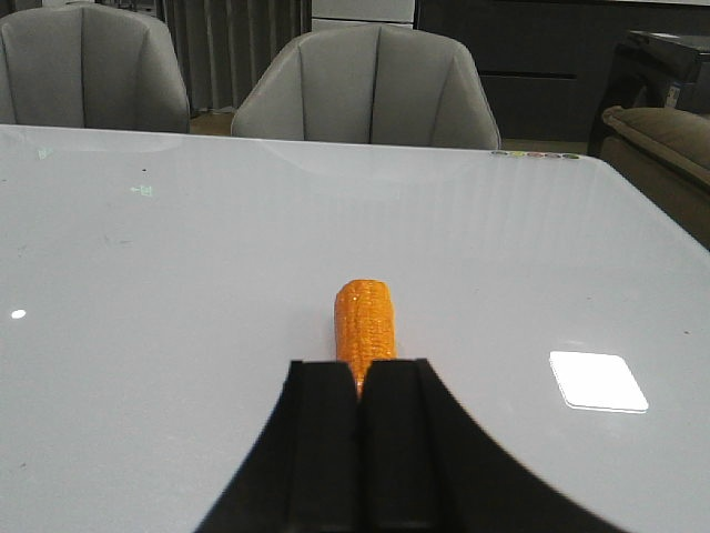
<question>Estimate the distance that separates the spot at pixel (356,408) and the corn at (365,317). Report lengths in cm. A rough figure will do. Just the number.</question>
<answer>27</answer>
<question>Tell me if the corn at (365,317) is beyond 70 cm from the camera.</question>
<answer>No</answer>
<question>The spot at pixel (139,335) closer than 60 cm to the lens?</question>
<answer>Yes</answer>
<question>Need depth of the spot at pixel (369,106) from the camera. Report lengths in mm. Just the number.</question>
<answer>1051</answer>
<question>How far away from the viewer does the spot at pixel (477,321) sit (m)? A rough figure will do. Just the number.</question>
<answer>0.45</answer>
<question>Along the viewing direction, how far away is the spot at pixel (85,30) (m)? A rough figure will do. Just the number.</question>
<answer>1.15</answer>
